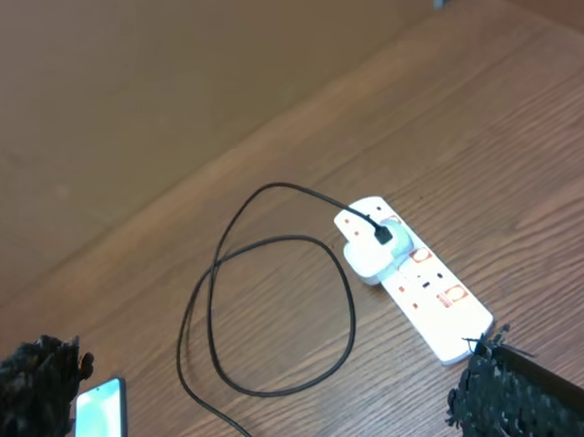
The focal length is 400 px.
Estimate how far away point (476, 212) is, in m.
0.46
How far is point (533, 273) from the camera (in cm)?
40.4
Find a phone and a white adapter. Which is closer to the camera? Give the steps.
Phone: at (100, 414), depth ≈ 51.4 cm
White adapter: at (398, 263), depth ≈ 43.1 cm
Compare the depths: 43.1 < 51.4
Answer: white adapter
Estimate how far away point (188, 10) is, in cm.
52.1
